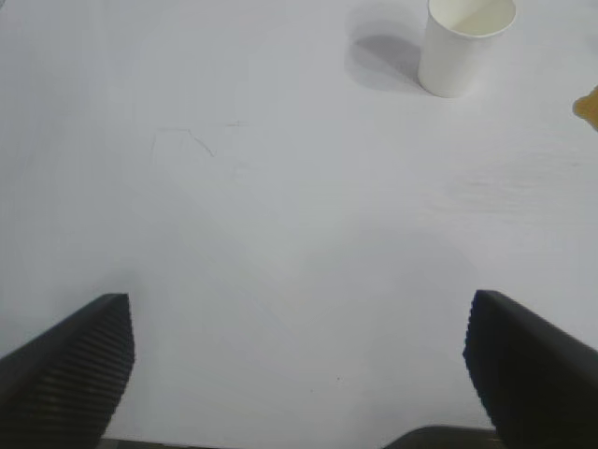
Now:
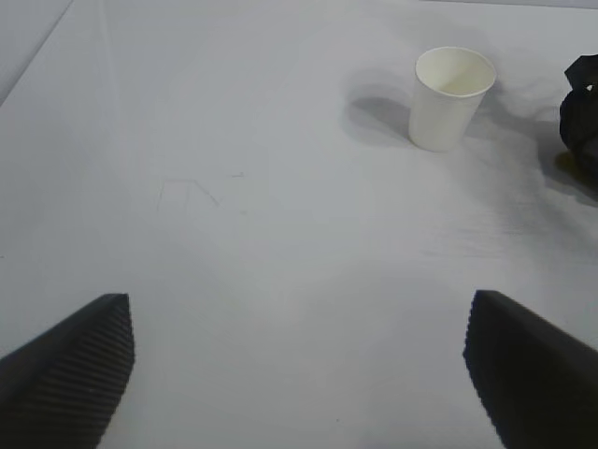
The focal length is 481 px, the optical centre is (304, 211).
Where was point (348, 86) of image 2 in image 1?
[353, 23]
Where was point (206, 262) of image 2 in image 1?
[203, 220]
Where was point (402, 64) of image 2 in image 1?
out of view
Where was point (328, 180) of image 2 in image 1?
[331, 129]
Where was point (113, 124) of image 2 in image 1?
[100, 69]
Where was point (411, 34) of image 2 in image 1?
out of view
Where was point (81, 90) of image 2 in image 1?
[64, 30]
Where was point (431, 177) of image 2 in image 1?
[441, 125]
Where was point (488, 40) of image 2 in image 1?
out of view
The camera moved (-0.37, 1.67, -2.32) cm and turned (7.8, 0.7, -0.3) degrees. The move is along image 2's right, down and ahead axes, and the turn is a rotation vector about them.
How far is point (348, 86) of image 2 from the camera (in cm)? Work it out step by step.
Same point in image 1: (353, 23)
Lens distortion: small
With the camera's turn undone = (353, 23) rotated by (-7.8, -0.7, 0.3) degrees = (346, 95)
Parallax in y = 95 - 86 = 9 px, too small to triangulate
Estimated depth ~ 56.5 cm
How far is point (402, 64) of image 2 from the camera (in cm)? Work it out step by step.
Same point in image 1: out of view, so can't triangulate
Estimated depth ~ 59.2 cm
